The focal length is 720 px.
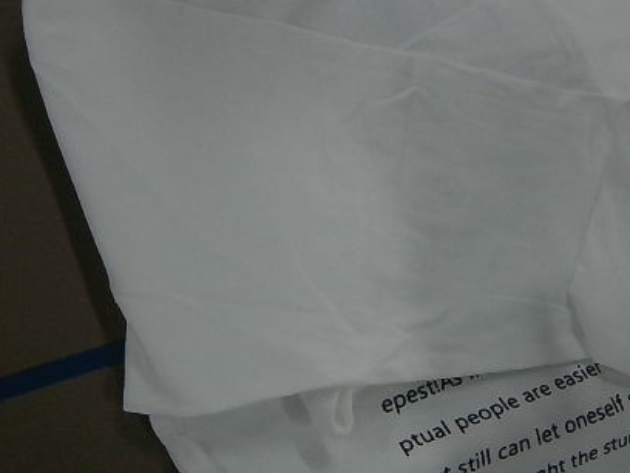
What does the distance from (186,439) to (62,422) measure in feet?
0.18

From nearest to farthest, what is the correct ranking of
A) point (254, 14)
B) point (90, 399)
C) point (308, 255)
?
point (90, 399) < point (308, 255) < point (254, 14)

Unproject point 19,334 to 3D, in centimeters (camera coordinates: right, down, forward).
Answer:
(-13.6, 4.5, 33.3)

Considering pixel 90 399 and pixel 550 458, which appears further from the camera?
pixel 550 458

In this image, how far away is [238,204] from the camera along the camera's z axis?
0.37 m

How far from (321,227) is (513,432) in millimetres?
149

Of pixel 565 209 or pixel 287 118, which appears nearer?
pixel 287 118

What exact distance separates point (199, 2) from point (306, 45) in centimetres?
6.2

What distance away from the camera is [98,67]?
1.205ft

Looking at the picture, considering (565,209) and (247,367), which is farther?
(565,209)

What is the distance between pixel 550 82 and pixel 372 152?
0.13 metres

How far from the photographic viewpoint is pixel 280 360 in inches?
13.77

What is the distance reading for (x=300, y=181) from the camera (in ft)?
1.25

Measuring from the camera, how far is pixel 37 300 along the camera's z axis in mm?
338

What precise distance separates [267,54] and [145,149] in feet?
0.28

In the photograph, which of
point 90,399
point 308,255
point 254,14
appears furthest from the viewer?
point 254,14

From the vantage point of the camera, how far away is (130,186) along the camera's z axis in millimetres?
358

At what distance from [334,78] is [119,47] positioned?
0.378 feet

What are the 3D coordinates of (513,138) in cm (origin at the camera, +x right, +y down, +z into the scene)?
(11.7, -5.8, 42.1)

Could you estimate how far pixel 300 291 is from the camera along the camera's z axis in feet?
1.19

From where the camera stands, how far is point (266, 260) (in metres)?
0.36

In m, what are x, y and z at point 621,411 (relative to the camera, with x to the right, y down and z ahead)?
(0.172, 0.099, 0.402)

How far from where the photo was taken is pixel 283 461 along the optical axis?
347mm
